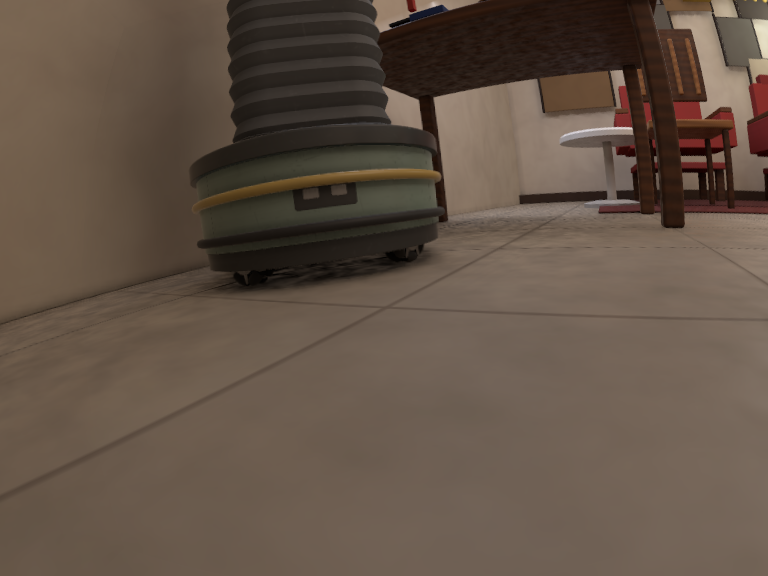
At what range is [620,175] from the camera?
419.8cm

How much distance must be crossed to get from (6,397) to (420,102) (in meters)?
2.115

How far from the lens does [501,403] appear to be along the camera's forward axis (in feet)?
0.640

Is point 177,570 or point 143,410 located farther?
point 143,410

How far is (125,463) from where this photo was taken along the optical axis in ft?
0.519

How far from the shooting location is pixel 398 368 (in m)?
0.260

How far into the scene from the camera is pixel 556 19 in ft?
3.222

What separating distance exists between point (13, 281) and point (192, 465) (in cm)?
99.8

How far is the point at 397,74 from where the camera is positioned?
1.547 m

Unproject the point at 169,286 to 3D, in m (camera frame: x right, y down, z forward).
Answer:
(-0.526, -0.004, 0.844)

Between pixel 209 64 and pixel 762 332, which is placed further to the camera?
pixel 209 64

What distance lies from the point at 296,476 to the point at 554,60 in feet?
5.979

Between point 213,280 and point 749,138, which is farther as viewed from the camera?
point 749,138

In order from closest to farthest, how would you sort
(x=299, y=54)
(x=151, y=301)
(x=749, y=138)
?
(x=299, y=54), (x=151, y=301), (x=749, y=138)

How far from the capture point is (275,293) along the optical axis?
58.4 centimetres

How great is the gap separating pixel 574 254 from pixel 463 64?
4.067 ft

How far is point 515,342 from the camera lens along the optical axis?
0.277 meters

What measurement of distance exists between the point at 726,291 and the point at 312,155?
0.591m

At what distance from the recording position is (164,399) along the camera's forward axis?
23.6cm

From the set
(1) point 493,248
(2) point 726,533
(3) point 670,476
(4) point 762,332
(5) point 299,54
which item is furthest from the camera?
(1) point 493,248

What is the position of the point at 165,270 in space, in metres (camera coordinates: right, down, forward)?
(-0.685, -0.055, 1.072)

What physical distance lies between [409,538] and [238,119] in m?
0.708

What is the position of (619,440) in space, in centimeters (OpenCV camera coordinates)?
(10.6, 6.9, 14.1)
